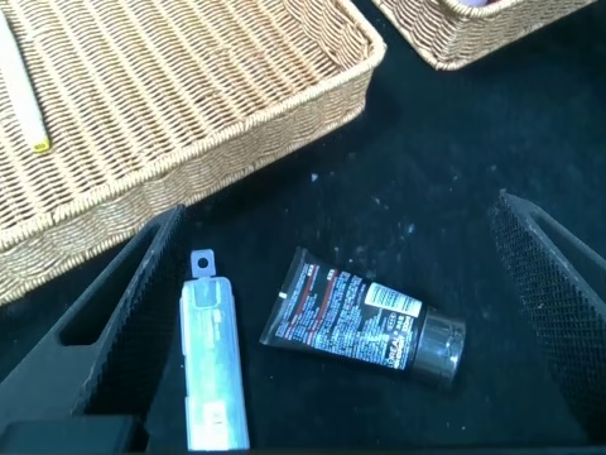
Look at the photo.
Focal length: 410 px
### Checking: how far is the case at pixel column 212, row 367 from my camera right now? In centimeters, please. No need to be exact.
27 cm, roughly.

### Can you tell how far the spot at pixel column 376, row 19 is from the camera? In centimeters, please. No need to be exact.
Maybe 42 cm.

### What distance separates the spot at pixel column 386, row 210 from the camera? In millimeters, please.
Approximately 338 mm.

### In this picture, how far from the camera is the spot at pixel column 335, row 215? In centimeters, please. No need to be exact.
Around 33 cm.

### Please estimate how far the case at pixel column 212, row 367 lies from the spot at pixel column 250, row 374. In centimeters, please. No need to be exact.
The distance is about 3 cm.

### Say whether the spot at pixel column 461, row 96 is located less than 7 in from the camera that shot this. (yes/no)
no

